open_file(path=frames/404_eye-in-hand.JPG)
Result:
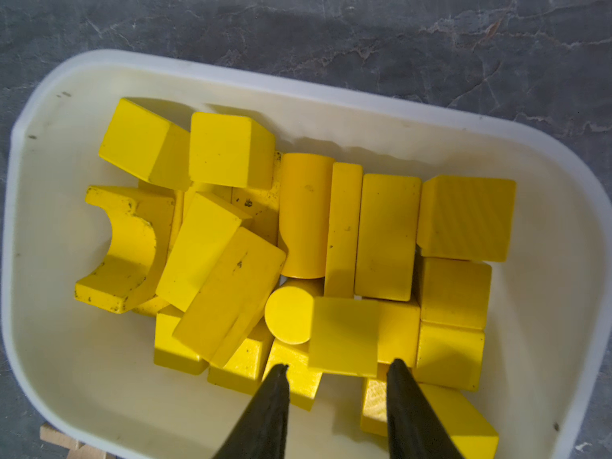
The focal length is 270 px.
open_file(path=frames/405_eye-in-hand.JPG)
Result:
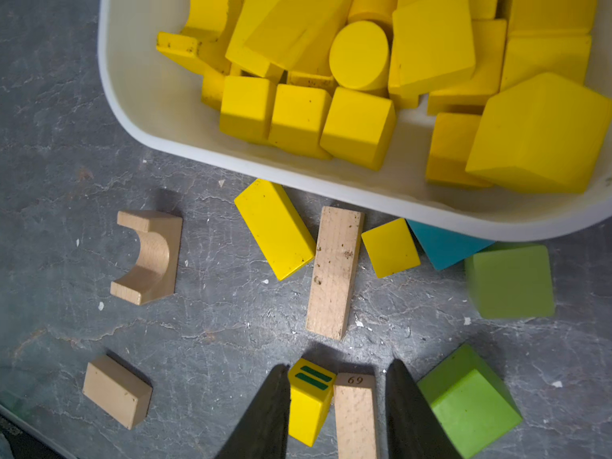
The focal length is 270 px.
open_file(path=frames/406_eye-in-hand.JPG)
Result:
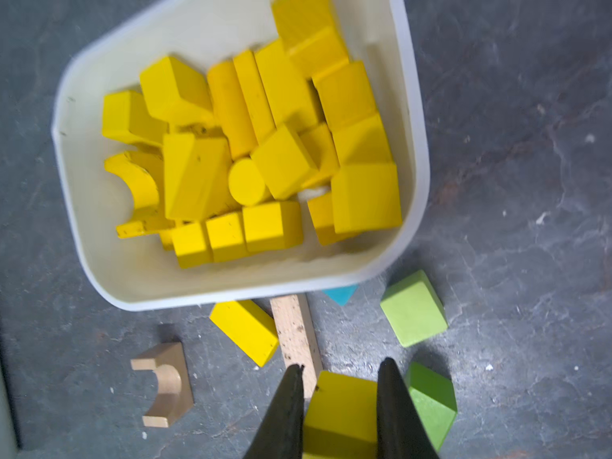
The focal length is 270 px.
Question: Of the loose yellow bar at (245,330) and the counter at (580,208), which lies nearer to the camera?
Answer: the counter

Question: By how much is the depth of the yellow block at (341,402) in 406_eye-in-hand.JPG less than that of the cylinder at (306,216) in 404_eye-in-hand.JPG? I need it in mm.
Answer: 57mm

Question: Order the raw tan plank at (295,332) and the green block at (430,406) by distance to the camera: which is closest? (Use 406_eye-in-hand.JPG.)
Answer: the green block

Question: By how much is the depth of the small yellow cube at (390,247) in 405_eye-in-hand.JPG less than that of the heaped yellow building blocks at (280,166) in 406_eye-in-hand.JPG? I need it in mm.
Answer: 30mm

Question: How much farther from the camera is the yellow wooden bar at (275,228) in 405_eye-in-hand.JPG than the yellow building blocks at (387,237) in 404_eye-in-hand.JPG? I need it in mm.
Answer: 39mm

